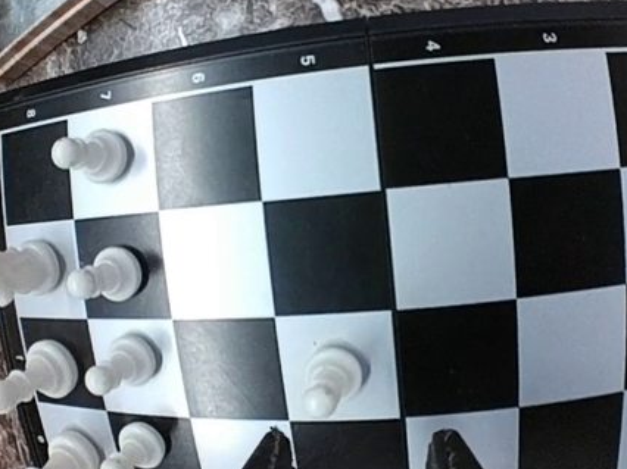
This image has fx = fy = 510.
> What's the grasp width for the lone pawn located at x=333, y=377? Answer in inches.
0.6 inches
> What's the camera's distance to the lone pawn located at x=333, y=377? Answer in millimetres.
129 millimetres
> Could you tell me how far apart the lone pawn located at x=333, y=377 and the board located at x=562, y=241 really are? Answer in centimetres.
7.0 centimetres
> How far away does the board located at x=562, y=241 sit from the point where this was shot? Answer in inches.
4.9 inches
